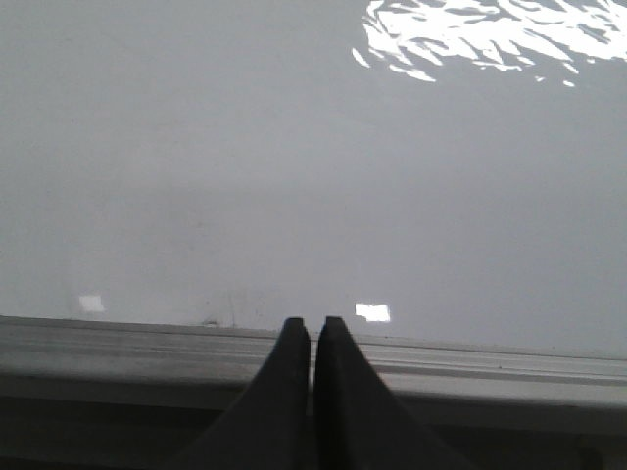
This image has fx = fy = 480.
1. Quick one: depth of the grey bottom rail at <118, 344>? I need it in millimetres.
165 mm.
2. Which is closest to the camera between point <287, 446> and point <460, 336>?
Point <287, 446>.
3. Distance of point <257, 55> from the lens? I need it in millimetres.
179 mm.
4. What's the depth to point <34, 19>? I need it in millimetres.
182 mm.
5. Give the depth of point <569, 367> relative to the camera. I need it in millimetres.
160 mm.
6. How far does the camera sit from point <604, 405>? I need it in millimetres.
156 mm.
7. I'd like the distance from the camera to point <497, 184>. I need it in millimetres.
171 mm.
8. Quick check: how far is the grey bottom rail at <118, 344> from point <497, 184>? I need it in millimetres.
142 mm.
